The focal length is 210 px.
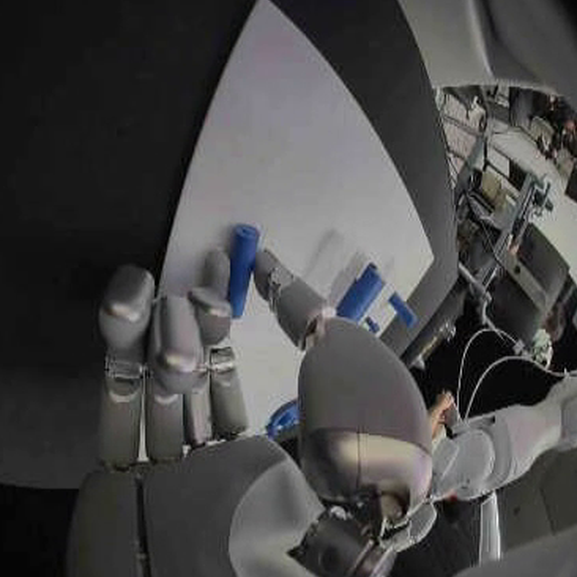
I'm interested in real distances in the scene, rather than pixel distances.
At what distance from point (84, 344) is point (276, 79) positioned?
0.543 ft

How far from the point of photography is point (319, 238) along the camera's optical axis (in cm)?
15.1

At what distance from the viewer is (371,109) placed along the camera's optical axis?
118mm

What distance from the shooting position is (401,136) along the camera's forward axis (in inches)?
5.66

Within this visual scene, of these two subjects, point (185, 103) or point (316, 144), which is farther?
point (316, 144)

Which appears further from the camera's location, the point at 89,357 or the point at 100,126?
the point at 89,357

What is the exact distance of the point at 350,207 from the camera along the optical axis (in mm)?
151

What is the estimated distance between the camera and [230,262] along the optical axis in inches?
4.68

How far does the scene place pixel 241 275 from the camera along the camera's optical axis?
122mm

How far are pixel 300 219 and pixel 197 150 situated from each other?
72mm

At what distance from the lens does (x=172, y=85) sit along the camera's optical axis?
0.212 ft

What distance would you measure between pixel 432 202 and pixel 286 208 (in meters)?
0.21

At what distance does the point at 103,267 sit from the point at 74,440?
0.627 ft

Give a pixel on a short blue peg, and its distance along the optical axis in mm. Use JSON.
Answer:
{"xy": [243, 270], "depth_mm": 120}

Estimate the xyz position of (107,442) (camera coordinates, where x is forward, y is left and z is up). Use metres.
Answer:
(0.053, 0.070, -0.048)

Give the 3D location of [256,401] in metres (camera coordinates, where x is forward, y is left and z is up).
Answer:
(0.251, 0.039, -0.115)

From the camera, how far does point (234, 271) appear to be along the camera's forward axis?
4.76 inches
